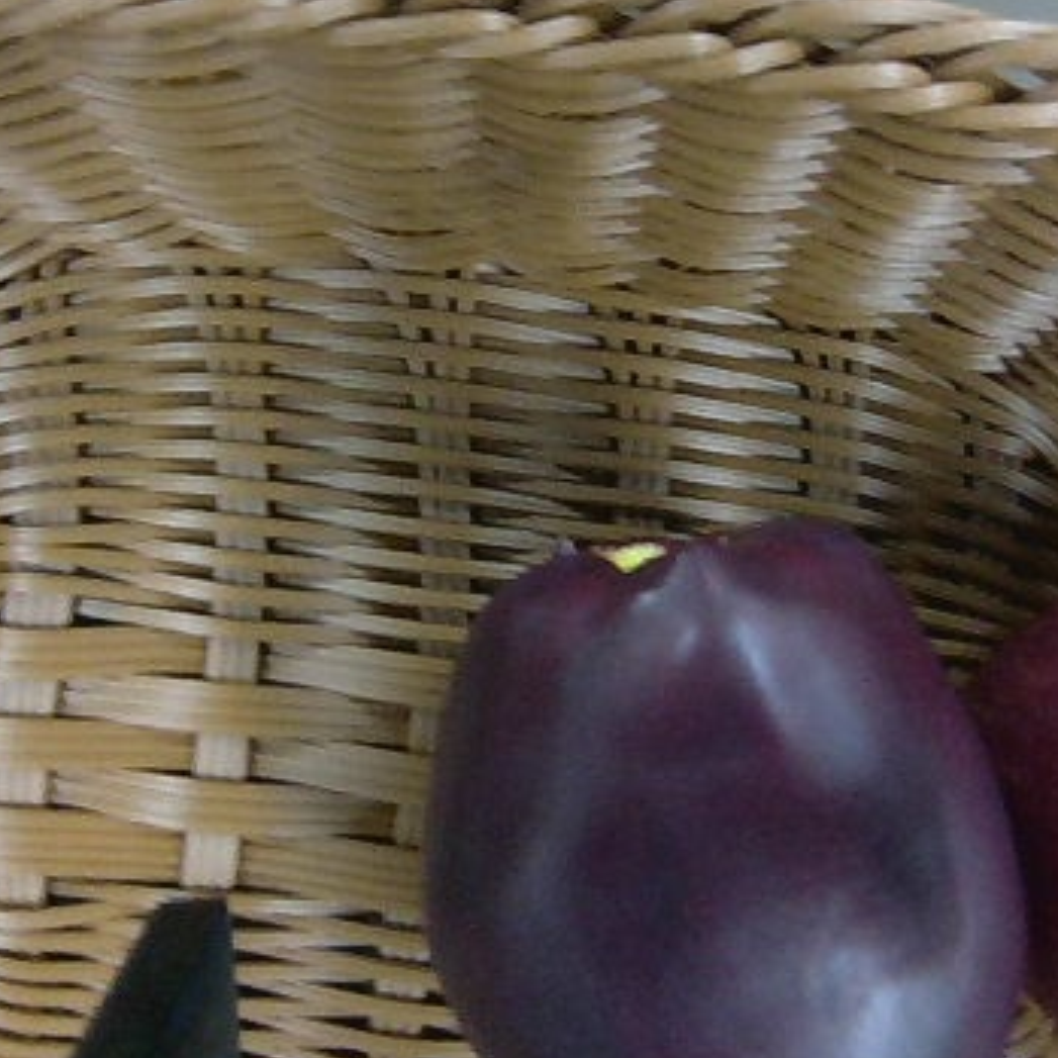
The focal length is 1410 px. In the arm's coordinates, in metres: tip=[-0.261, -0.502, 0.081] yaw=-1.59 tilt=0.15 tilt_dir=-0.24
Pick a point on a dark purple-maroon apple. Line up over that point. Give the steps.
Dark purple-maroon apple: at (729, 886)
Going straight down, the gripper lands at: (652, 921)
Error right in the image ≈ 0.009 m
Error up in the image ≈ 0.003 m
Image right, in the arm's axes = (cos(yaw), sin(yaw)) = (cos(-1.59), sin(-1.59)) = (-0.019, -1.000)
Image up, in the arm's axes = (-sin(yaw), cos(yaw)) = (1.000, -0.019)
Move = error right * image right + error up * image up = 0.009 * (-0.019, -1.000) + 0.003 * (1.000, -0.019) = (0.003, -0.009) m
Goal = tip + move = (-0.261, -0.502) + (0.003, -0.009) = (-0.258, -0.511) m
Length of the move = sqrt(0.003^2 + (-0.009)^2) = 0.009 m
Lined up already (within 0.02 m)? 0.009 < 0.02, so yes
